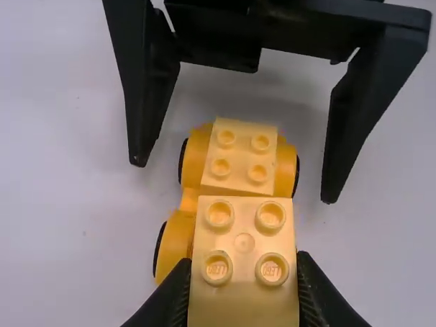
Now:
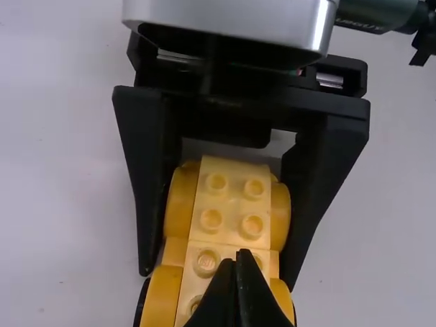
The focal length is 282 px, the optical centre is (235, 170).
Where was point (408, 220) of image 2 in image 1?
[416, 180]
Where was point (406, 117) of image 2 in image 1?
[423, 84]
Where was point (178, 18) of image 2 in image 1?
out of view
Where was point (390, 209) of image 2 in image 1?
[398, 170]
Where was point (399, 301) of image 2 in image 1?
[401, 250]
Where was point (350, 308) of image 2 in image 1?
[352, 254]
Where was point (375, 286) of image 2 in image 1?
[379, 237]
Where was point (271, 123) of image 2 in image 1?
moved
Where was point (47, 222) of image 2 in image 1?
[91, 176]
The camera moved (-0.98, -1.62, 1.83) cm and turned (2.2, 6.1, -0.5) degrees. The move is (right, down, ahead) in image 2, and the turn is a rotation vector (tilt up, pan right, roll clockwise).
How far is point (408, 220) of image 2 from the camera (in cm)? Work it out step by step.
In image 1: (416, 180)
Lens distortion: small
Corrected for the turn = (416, 180) rotated by (-2.2, -6.1, 0.5) degrees = (376, 191)
Disparity in x = 376 - 408 = -32 px
Pixels from centre = 376 - 235 = 141 px
Depth = (focal length * move right - pixels from centre * move ahead) / disparity = (282 * (-0.98) - 141 * 1.83) / (-32) = (-276.36 - 258.03) / (-32) = -534.39 / (-32) = 16.7 cm
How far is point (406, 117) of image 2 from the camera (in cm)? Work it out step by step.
In image 1: (423, 84)
Lens distortion: small
Corrected for the turn = (423, 84) rotated by (-2.2, -6.1, 0.5) degrees = (381, 102)
Disparity in x = 381 - 406 = -25 px
Pixels from centre = 381 - 235 = 146 px
Depth = (focal length * move right - pixels from centre * move ahead) / disparity = (282 * (-0.98) - 146 * 1.83) / (-25) = (-276.36 - 267.18) / (-25) = -543.54 / (-25) = 21.7 cm
